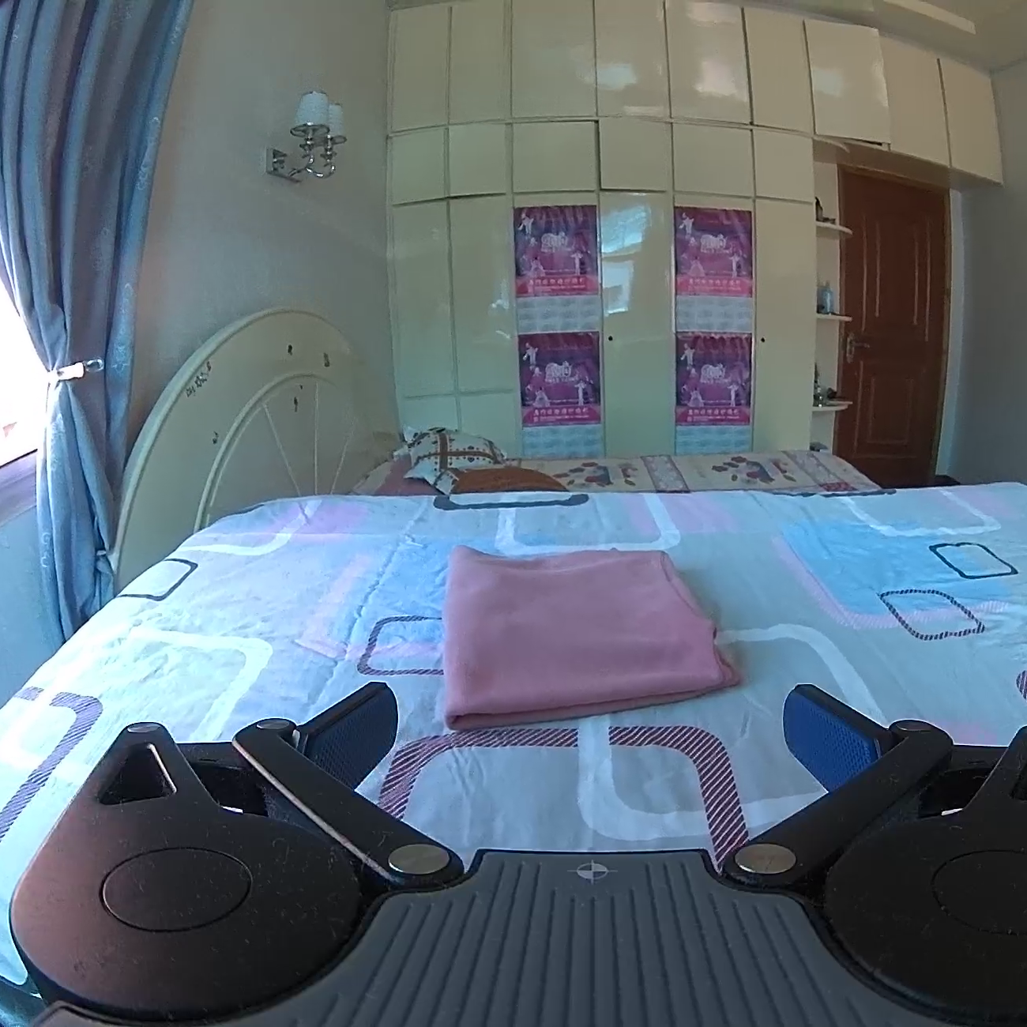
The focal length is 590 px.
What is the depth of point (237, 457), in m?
1.220
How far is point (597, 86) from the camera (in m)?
2.161
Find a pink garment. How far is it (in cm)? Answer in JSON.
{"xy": [577, 632], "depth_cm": 52.9}
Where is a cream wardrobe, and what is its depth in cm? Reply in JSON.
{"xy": [633, 276], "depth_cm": 257.7}
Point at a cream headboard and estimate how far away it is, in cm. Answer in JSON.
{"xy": [238, 426], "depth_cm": 121.7}
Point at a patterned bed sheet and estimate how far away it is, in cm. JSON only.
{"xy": [870, 584], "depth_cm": 66.3}
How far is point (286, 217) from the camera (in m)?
1.440
